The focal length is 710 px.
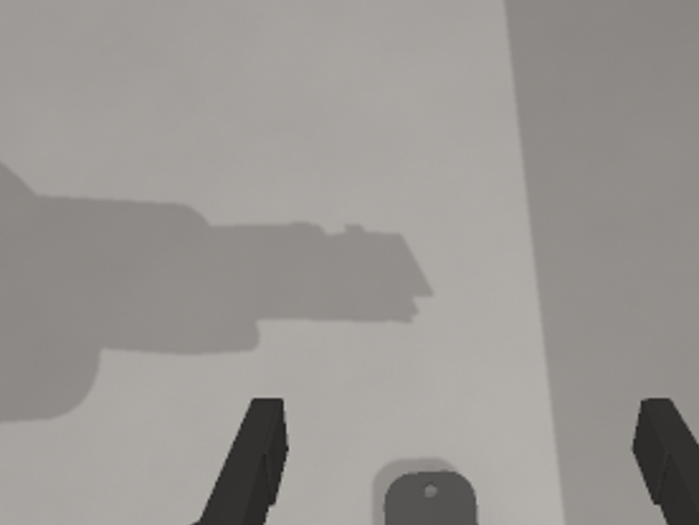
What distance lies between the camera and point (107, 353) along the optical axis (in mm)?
235

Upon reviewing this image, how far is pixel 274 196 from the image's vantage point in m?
0.249

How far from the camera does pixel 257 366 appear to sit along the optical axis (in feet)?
0.735

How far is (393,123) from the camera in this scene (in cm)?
25.4

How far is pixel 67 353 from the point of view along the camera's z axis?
0.238 metres

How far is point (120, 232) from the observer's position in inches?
10.00
